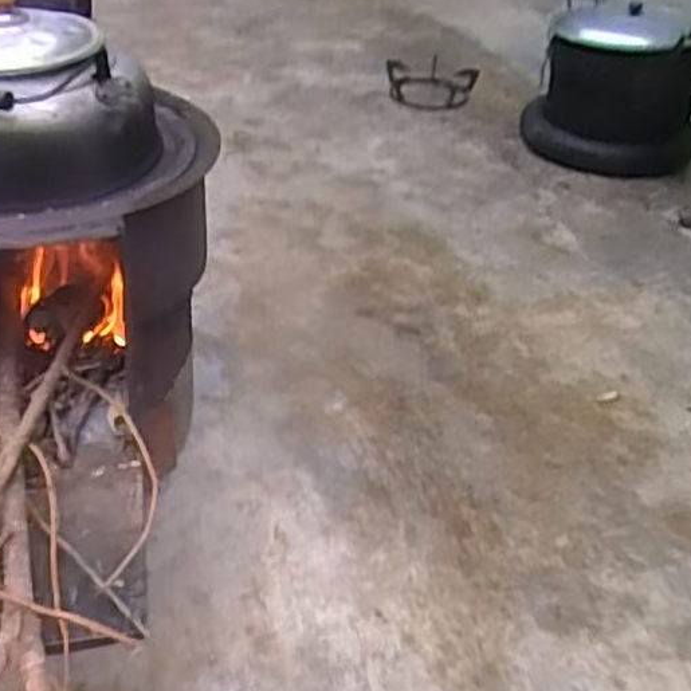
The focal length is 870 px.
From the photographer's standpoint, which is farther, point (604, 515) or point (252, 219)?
point (252, 219)

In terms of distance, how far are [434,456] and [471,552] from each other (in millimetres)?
153

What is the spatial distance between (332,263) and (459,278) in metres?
0.20

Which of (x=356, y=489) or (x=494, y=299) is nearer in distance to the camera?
(x=356, y=489)

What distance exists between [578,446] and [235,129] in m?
1.05

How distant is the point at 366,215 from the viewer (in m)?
1.56

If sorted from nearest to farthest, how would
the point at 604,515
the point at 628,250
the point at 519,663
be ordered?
the point at 519,663 → the point at 604,515 → the point at 628,250

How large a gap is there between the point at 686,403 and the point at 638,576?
1.075ft

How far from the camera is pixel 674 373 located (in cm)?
122.7

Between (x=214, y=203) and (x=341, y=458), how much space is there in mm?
672

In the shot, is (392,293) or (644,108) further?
(644,108)

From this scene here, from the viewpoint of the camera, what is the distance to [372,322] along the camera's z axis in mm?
1300

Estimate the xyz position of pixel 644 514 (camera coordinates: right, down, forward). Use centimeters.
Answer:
(34.3, 19.4, 101.8)

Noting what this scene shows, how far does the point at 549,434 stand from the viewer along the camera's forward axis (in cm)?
112.3

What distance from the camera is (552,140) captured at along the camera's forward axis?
174.3 centimetres

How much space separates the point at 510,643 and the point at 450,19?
2.15m

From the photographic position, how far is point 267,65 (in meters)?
2.15

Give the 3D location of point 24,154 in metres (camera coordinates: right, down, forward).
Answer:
(-0.283, -0.168, 0.759)

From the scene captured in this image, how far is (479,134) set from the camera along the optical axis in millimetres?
1862

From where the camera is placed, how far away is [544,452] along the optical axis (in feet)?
3.59

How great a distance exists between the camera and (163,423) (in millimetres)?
960

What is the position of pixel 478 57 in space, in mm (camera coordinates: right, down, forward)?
(326, -710, 2161)

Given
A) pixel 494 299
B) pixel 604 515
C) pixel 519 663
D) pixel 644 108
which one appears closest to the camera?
pixel 519 663
